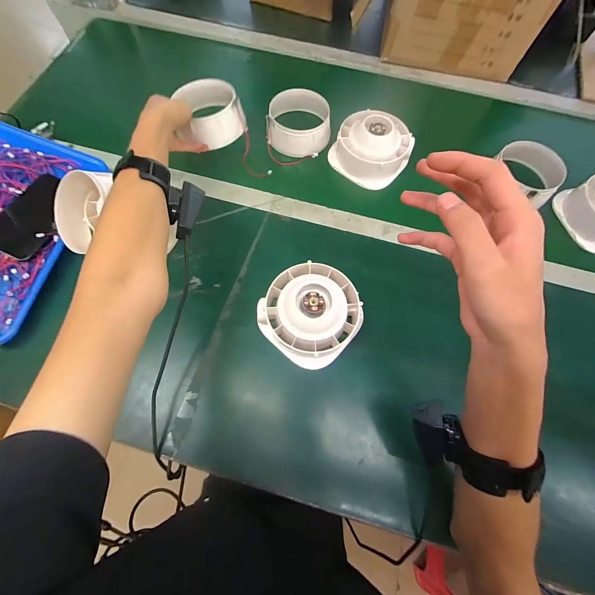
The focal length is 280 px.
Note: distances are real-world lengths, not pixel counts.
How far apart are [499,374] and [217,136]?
0.51 meters

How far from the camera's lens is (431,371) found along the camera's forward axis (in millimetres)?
405

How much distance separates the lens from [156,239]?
287 millimetres

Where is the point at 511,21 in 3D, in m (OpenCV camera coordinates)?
(0.404, -0.521, 0.529)

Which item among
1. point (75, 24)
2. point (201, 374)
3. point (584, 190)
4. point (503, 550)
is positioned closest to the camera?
point (503, 550)

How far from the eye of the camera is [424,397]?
0.40 meters

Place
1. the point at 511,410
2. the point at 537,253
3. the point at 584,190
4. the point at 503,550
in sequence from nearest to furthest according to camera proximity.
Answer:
the point at 537,253 → the point at 511,410 → the point at 503,550 → the point at 584,190

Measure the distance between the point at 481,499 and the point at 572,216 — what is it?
1.694ft

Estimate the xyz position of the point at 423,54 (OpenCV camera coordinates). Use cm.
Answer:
(27.4, -52.9, 61.0)

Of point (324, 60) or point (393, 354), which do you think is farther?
point (324, 60)

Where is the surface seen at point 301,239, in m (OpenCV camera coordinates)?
(0.007, -0.102, 0.488)

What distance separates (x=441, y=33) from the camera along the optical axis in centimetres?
57.4

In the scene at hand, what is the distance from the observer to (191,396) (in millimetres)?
384

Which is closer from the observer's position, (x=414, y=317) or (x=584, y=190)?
(x=414, y=317)

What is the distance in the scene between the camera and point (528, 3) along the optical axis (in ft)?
1.65

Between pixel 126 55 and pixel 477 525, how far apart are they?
1.19 metres

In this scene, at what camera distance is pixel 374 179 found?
0.52 meters

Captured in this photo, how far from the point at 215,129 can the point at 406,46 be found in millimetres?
466

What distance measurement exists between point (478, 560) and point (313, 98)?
2.223 feet

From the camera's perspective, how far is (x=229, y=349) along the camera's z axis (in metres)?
0.44

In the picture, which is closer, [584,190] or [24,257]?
[24,257]

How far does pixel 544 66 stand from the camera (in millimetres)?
704

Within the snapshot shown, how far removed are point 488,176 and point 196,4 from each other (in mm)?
1128
